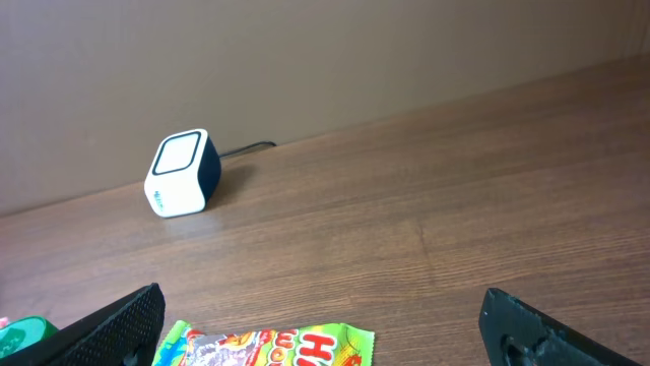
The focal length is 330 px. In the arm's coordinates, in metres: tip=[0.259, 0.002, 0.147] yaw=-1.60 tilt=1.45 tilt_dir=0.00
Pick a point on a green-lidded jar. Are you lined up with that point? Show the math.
Green-lidded jar: at (30, 329)
Spot straight below the gripper: below the image
Error right in the image: about -0.242 m
Error up in the image: about 0.083 m
Image right, in the arm's axes = (cos(yaw), sin(yaw)) = (cos(-1.60), sin(-1.60)) = (-0.029, -1.000)
Image up, in the arm's axes = (-sin(yaw), cos(yaw)) = (1.000, -0.029)
Move = error right * image right + error up * image up = -0.242 * (-0.029, -1.000) + 0.083 * (1.000, -0.029) = (0.090, 0.240) m
Target = tip + move = (0.259, 0.002) + (0.090, 0.240) = (0.349, 0.242) m
Length of the move = sqrt(0.090^2 + 0.240^2) = 0.256 m
Lined up (within 0.02 m)? 0.256 >= 0.02, so no
